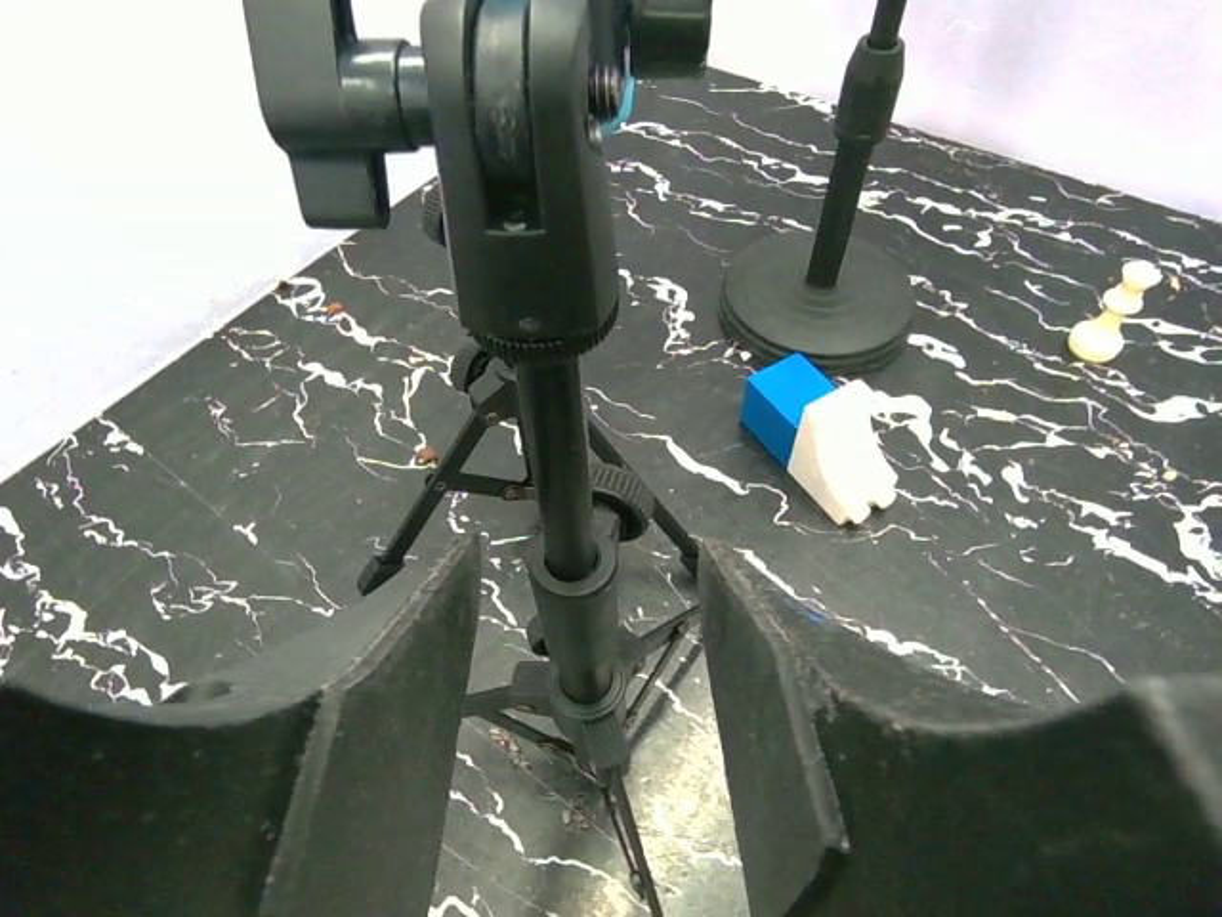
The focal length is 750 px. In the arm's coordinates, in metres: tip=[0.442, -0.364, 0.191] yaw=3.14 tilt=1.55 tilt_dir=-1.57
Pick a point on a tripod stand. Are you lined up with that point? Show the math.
Tripod stand: pixel (558, 480)
Where the gripper would land, going straight down: (587, 556)
Gap right in the image: about -0.003 m
Gap up in the image: about -0.004 m
Image right, in the arm's axes = (cos(yaw), sin(yaw)) = (cos(3.14), sin(3.14)) = (-1.000, 0.002)
Image up, in the arm's axes = (-sin(yaw), cos(yaw)) = (-0.002, -1.000)
Move = gap right * image right + gap up * image up = -0.003 * (-1.000, 0.002) + (-0.004) * (-0.002, -1.000) = (0.003, 0.004) m
Target = tip + move = (0.442, -0.364) + (0.003, 0.004) = (0.445, -0.360) m
Distance to move = sqrt(0.003^2 + 0.004^2) = 0.005 m
Lined up (within 0.02 m)? 0.005 < 0.02, so yes
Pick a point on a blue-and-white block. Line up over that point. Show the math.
Blue-and-white block: pixel (821, 430)
Where the gripper would land, going straight down: (587, 556)
Gap right in the image: about 0.096 m
Gap up in the image: about 0.138 m
Image right, in the arm's axes = (cos(yaw), sin(yaw)) = (cos(3.14), sin(3.14)) = (-1.000, 0.002)
Image up, in the arm's axes = (-sin(yaw), cos(yaw)) = (-0.002, -1.000)
Move = gap right * image right + gap up * image up = 0.096 * (-1.000, 0.002) + 0.138 * (-0.002, -1.000) = (-0.096, -0.138) m
Target = tip + move = (0.442, -0.364) + (-0.096, -0.138) = (0.346, -0.502) m
Distance to move = sqrt((-0.096)^2 + (-0.138)^2) = 0.168 m
Lined up before moving (within 0.02 m)? 0.168 >= 0.02, so no
